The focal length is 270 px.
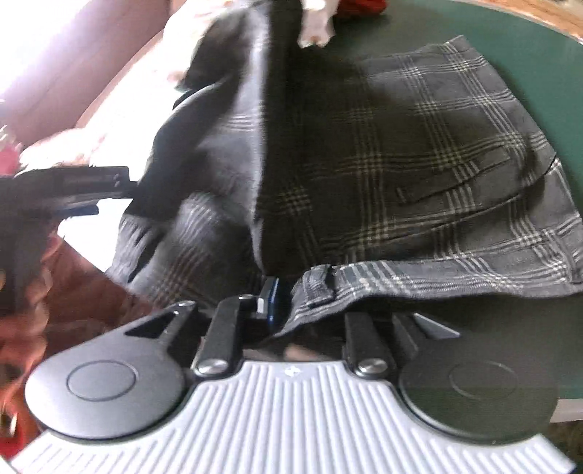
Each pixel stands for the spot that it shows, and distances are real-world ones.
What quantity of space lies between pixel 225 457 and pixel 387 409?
33 millimetres

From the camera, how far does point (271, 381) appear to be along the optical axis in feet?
0.182

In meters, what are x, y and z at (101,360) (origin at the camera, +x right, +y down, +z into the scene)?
(-0.050, 0.030, 0.052)

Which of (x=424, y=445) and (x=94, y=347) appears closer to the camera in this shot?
(x=424, y=445)

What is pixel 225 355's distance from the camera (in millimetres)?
64

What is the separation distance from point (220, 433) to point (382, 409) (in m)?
0.032

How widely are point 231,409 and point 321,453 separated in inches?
0.78

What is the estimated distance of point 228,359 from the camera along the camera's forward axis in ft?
0.204

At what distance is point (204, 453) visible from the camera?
35 mm

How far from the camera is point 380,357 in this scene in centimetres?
6.2

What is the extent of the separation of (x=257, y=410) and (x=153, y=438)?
0.072 feet

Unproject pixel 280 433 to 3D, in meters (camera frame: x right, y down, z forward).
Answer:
(-0.003, 0.035, 0.041)

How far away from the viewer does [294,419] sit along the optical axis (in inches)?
1.75

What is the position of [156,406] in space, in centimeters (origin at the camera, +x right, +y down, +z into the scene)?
(-2.9, 3.4, 4.3)

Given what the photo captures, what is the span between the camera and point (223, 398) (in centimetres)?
4.9

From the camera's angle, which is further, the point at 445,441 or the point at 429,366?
the point at 429,366

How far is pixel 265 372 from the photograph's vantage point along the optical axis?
5.9 cm

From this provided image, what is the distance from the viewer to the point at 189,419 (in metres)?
0.042

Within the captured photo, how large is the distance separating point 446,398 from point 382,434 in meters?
0.018

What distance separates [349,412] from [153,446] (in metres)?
0.039
